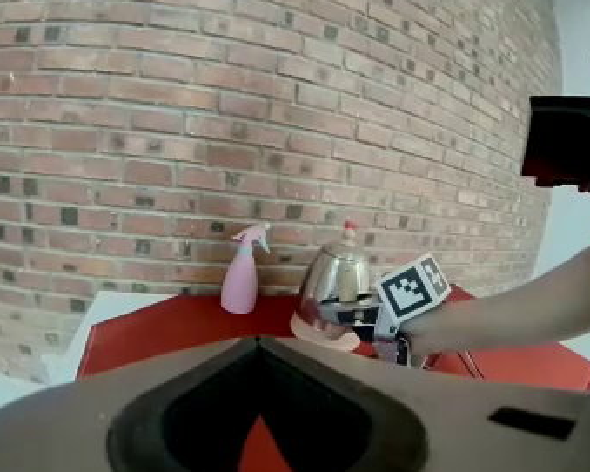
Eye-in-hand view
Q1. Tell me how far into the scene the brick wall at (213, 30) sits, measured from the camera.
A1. 45.8 cm

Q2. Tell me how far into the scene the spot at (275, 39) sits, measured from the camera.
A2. 51.6 cm

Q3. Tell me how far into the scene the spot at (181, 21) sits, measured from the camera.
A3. 42.6 cm

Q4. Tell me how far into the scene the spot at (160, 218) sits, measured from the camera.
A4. 54.1 cm

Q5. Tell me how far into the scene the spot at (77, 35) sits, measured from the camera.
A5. 34.5 cm

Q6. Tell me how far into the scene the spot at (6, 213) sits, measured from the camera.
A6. 38.7 cm

